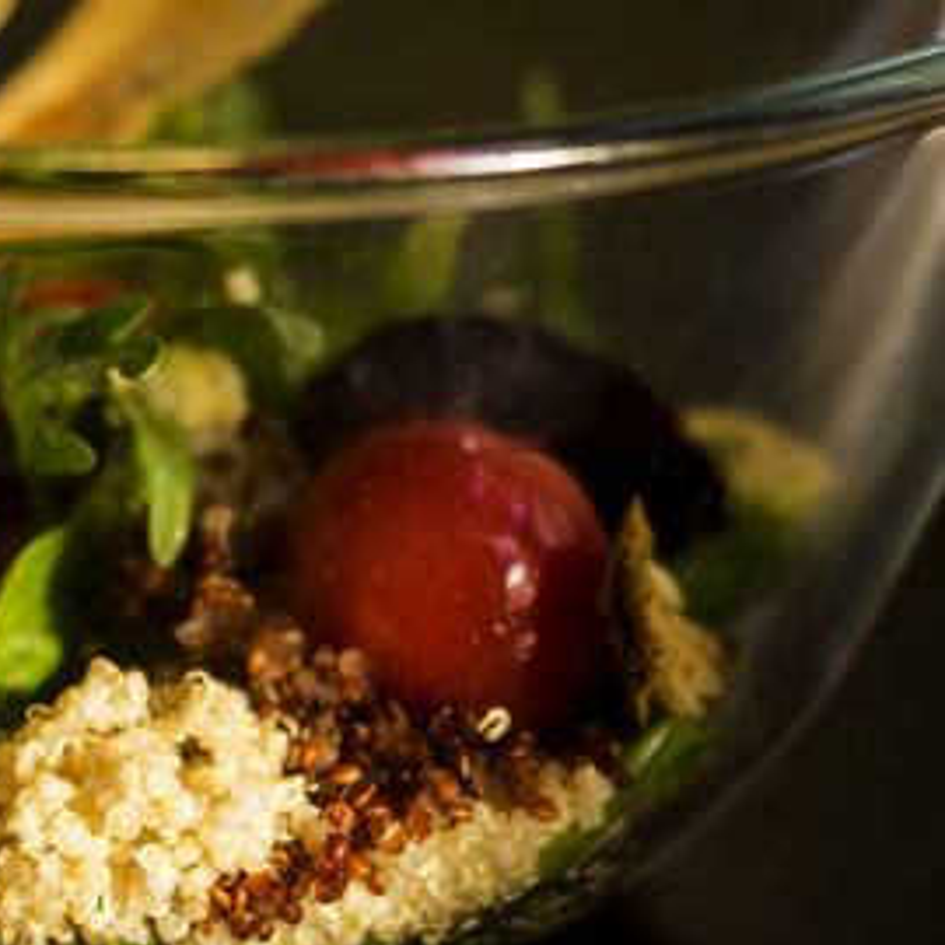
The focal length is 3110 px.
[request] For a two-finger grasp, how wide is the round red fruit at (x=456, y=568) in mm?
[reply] approx. 25 millimeters
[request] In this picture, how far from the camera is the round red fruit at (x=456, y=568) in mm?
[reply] approx. 229 millimeters
